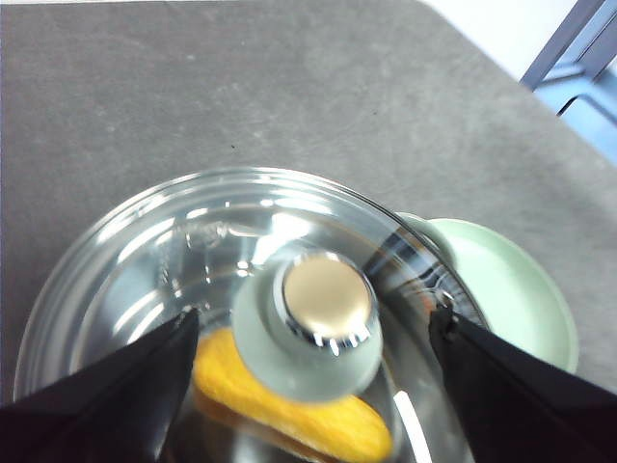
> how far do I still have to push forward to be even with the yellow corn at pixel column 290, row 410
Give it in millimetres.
about 94mm
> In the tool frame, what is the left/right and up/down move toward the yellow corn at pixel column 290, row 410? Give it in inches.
left 0.6in; down 4.7in
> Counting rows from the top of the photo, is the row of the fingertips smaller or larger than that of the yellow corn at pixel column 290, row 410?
smaller
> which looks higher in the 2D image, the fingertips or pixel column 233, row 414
the fingertips
